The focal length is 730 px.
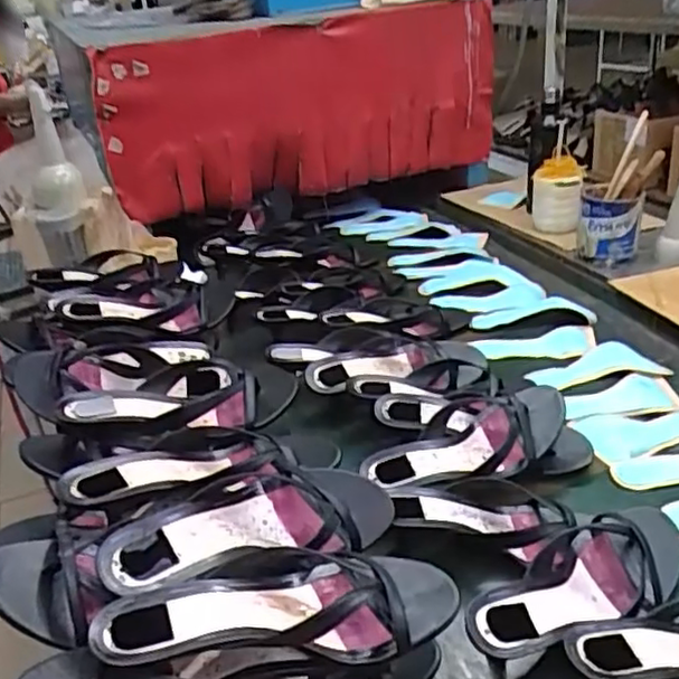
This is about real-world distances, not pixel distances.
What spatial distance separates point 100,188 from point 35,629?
991 mm

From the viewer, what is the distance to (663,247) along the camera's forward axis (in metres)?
1.273

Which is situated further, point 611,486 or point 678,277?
point 678,277

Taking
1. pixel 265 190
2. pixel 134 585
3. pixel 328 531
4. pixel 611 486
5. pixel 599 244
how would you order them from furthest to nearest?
pixel 265 190 → pixel 599 244 → pixel 611 486 → pixel 328 531 → pixel 134 585

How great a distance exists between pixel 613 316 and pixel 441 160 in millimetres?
820

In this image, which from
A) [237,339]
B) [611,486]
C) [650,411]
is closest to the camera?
[611,486]

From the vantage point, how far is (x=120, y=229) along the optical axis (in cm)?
132.1

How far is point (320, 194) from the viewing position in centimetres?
158.5

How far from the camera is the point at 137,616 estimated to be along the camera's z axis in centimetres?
49.0

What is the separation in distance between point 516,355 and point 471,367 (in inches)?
6.42

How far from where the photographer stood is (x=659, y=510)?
711 mm

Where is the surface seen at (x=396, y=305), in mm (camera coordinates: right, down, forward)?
(90, -53, 1150)

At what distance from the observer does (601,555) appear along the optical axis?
659mm

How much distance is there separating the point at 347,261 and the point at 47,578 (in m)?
0.905

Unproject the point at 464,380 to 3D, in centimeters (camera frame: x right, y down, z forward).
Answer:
(16.4, 5.4, 95.5)

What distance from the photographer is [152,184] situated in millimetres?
1414

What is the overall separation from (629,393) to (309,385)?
1.339 feet

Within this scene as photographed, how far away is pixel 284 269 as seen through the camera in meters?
1.343

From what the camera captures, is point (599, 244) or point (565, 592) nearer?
point (565, 592)

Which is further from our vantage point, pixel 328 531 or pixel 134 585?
pixel 328 531

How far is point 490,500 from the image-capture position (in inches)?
29.00

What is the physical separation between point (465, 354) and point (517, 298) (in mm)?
266

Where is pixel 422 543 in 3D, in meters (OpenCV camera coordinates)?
(0.077, 0.188, 0.672)
